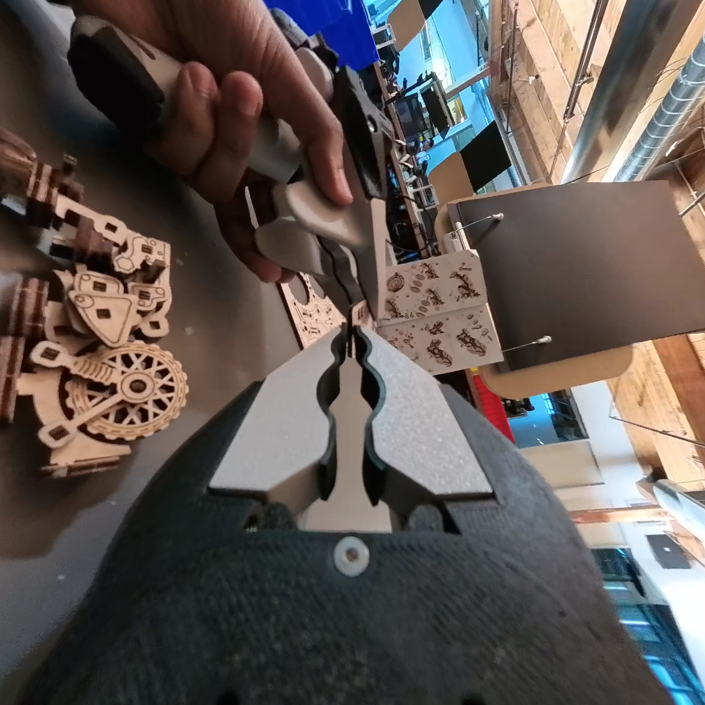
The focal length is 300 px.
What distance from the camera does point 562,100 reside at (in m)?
4.640

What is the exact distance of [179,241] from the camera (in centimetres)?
16.0

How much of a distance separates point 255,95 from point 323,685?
17.5cm

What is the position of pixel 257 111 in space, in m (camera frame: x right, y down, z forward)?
(-0.041, -0.103, 0.127)

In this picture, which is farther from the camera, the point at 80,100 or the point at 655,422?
the point at 655,422

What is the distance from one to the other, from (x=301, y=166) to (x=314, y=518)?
208 millimetres

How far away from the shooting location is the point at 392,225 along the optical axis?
203.7 cm

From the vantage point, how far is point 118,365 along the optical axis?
98 mm

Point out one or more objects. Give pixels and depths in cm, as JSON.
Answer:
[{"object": "part-built wooden model", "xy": [99, 328], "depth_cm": 8.9}]

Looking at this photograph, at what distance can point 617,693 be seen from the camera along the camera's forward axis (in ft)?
0.123

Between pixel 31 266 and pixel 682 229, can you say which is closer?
pixel 31 266

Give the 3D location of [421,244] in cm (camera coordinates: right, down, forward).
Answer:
(44.4, -69.7, 190.6)

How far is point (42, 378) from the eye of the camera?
83 millimetres

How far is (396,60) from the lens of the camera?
241.4cm

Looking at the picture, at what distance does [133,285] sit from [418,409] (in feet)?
0.336

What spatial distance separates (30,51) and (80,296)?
0.121 meters

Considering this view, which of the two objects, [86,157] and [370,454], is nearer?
[370,454]

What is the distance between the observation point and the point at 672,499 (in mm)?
4114
